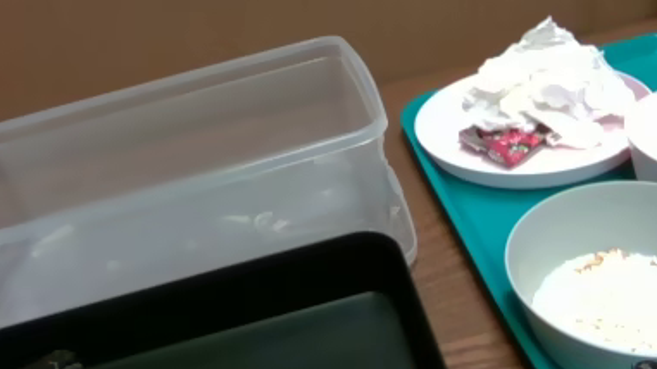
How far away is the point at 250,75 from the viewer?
450 millimetres

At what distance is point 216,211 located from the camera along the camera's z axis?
0.316 metres

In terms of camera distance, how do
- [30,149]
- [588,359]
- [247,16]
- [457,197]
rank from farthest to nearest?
1. [247,16]
2. [30,149]
3. [457,197]
4. [588,359]

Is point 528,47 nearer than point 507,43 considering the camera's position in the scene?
Yes

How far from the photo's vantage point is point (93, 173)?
47.7 centimetres

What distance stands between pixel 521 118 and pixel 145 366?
1.016ft

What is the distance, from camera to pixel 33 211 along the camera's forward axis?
48.6cm

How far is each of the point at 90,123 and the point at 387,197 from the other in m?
0.262

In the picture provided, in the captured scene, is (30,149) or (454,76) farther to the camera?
(454,76)

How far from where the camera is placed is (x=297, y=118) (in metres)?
0.472

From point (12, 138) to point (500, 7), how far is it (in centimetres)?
47.8

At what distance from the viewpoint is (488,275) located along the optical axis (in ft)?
1.047

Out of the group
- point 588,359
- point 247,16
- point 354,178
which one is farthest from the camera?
point 247,16

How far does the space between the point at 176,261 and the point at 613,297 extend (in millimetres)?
242

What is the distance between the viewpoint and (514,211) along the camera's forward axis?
1.237 ft

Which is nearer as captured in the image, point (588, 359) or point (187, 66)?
point (588, 359)

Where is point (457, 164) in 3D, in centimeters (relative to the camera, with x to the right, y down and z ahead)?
(9.4, -1.4, 40.1)

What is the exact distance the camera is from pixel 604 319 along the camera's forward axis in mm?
273

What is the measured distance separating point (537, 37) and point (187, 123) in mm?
289

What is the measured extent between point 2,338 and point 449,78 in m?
0.456

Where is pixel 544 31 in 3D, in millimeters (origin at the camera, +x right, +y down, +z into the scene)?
(170, -120, 432)

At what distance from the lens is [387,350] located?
0.305m

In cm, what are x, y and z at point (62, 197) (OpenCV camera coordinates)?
(-22.4, 1.1, 48.3)
